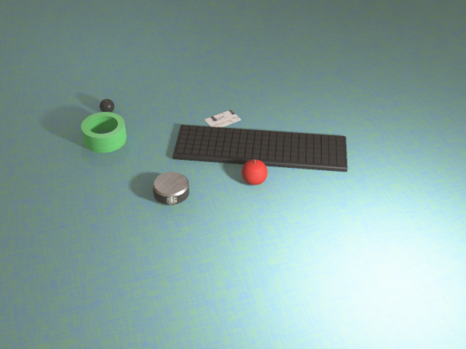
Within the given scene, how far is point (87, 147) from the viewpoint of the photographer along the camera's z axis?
165.0 centimetres

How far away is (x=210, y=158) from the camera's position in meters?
1.611

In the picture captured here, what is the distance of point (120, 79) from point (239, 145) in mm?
471

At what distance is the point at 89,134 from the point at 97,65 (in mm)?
406

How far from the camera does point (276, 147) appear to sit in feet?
5.398

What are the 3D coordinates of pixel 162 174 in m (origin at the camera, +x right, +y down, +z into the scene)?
(-0.166, 0.001, 1.530)

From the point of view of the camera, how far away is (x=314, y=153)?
1.627 metres

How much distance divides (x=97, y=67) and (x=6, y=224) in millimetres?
661

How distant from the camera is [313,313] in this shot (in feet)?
4.199

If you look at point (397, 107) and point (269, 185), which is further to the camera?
point (397, 107)

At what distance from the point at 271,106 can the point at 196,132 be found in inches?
9.74

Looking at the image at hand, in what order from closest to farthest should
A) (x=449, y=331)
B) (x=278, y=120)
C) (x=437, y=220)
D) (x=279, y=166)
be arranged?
(x=449, y=331), (x=437, y=220), (x=279, y=166), (x=278, y=120)

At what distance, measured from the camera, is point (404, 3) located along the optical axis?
2273mm

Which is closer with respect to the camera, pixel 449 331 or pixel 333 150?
pixel 449 331

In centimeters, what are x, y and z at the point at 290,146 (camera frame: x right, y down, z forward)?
(14.5, -7.1, 164.5)

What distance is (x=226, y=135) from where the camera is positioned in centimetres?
167.4

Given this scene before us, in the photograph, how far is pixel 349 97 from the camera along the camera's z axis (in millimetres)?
1837
